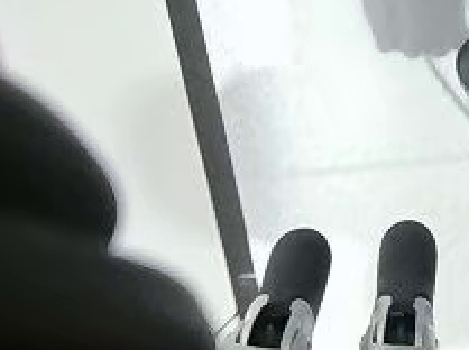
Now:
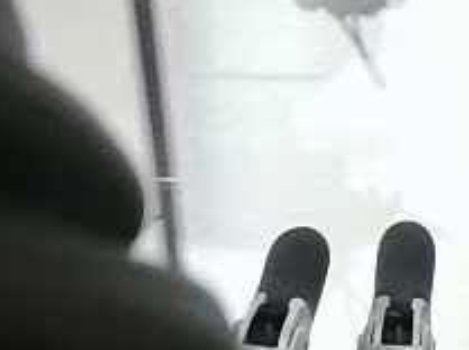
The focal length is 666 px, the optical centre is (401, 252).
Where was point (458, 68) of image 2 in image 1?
out of view
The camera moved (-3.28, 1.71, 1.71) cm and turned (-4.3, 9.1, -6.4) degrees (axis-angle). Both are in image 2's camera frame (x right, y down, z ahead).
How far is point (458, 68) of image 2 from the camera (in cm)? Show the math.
Same point in image 1: out of view, so can't triangulate
Depth by eye ≈ 55.0 cm
